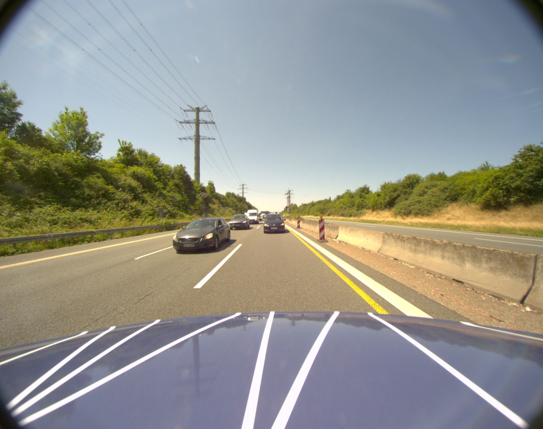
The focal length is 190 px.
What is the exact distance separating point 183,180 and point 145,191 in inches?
697

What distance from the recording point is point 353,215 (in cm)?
5660

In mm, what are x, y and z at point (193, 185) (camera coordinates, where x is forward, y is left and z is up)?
(46027, 19136, 7484)

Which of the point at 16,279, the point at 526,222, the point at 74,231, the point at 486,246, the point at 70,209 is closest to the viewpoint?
the point at 16,279

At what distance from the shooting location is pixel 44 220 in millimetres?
12973

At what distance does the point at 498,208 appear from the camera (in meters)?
22.8

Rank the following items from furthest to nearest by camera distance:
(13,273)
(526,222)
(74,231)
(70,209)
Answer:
(526,222) > (70,209) > (74,231) > (13,273)

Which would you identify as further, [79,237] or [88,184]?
[88,184]

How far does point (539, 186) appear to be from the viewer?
20.0m

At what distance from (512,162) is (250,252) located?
33.0 meters

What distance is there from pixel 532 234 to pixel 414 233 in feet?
27.6

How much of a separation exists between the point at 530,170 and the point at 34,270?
37.7 metres

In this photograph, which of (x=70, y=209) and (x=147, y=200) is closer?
(x=70, y=209)

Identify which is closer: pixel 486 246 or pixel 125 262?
pixel 125 262

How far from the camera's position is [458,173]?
3382cm

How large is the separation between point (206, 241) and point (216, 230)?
3.66 ft

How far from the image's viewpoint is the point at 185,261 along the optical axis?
711 centimetres

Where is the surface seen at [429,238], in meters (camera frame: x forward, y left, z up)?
(13.76, -11.36, -1.54)

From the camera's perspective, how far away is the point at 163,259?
24.8 feet

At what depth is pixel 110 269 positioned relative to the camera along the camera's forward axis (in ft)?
20.8

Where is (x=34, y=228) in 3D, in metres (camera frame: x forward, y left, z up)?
(11.80, 14.72, -0.76)

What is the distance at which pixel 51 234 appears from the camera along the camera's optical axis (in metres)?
12.0

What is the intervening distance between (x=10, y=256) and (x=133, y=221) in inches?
453
